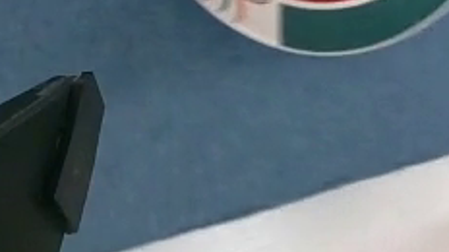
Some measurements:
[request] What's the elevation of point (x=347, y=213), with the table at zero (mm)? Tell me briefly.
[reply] Measured up from the table, point (x=347, y=213) is at 0 mm.
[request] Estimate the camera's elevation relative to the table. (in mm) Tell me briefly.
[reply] The lens's height over the table is 286 mm.
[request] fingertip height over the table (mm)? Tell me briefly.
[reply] The tool tip's height over the table is 164 mm.
